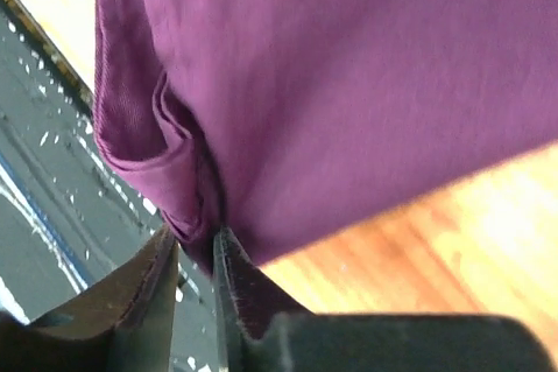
1. left or right to line up w/ the purple cloth seen at x=312, y=63?
Right.
